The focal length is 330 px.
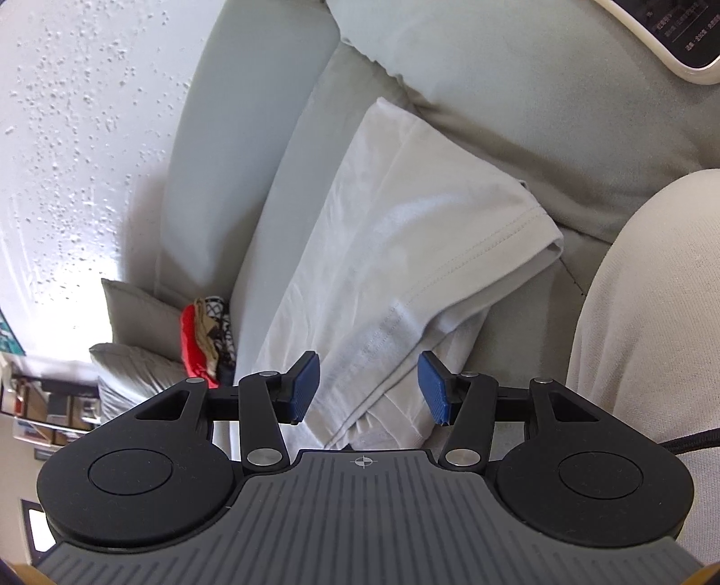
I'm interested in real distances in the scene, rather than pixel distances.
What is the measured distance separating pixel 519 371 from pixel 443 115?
19.3cm

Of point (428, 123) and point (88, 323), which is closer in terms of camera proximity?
point (428, 123)

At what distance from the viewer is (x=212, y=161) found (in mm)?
633

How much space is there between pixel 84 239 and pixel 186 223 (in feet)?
1.528

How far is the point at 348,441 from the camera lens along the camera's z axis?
0.777 feet

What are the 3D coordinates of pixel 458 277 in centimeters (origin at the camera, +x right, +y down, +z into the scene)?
(4.9, -0.5, 17.9)

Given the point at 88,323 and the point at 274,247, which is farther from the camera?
the point at 88,323

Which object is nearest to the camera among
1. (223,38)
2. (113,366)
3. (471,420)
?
(471,420)

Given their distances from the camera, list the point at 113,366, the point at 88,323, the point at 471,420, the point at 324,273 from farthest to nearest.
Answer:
the point at 88,323 > the point at 113,366 > the point at 324,273 > the point at 471,420

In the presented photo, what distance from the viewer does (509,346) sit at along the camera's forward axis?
154 millimetres

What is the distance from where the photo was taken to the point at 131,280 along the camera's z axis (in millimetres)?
990

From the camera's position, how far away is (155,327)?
907 millimetres

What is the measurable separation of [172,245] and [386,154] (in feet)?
2.547

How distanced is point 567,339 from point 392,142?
0.686 feet

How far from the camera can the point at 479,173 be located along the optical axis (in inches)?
7.35

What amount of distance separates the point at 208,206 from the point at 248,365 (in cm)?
38.5

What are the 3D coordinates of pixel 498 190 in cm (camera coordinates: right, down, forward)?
(7.3, -5.3, 17.1)

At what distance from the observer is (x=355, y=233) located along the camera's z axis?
0.932 feet

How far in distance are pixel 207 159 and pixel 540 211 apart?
692 millimetres

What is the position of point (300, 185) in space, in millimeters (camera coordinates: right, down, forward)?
(-100, -149, 473)

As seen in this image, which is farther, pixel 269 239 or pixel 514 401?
pixel 269 239

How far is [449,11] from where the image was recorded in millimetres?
165

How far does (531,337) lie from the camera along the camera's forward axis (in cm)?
14.7
